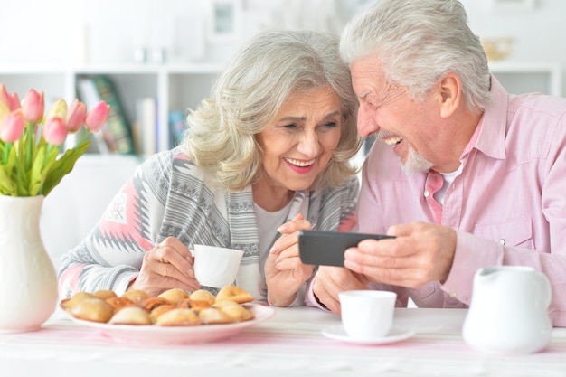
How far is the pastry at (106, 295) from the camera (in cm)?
129.5
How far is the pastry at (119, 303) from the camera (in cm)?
125.1
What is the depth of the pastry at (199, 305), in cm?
123.6
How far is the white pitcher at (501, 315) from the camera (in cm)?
112.2
